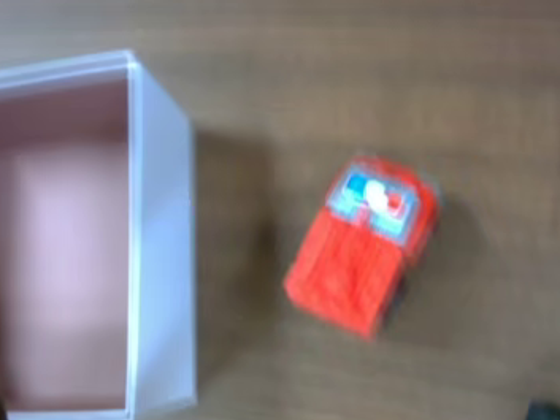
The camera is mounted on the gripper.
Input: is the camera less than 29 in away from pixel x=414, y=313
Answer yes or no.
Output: yes
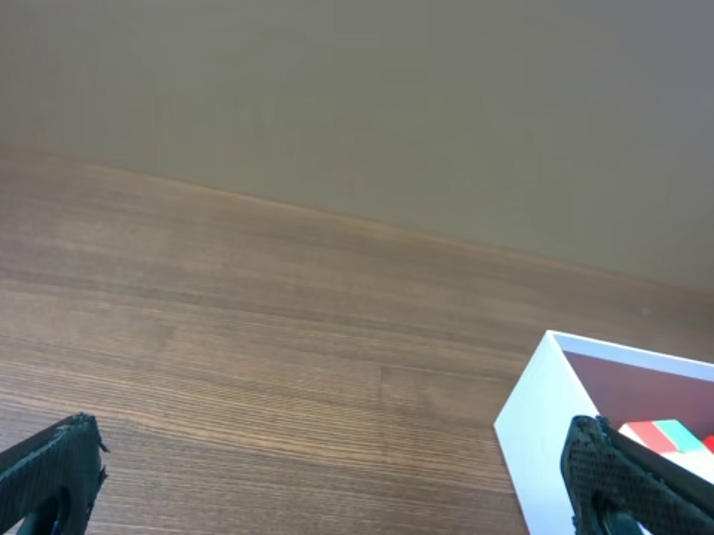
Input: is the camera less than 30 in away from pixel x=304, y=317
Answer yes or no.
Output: yes
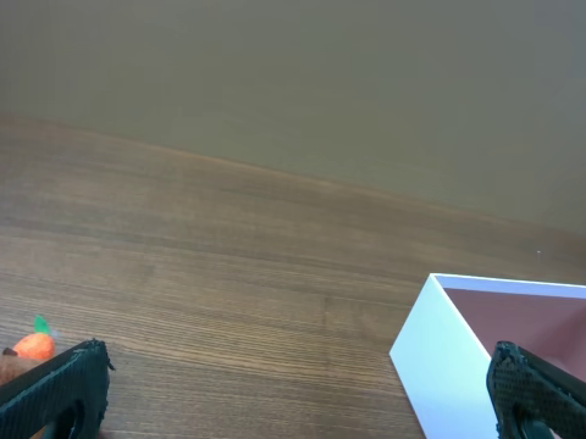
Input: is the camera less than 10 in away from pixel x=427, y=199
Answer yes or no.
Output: no
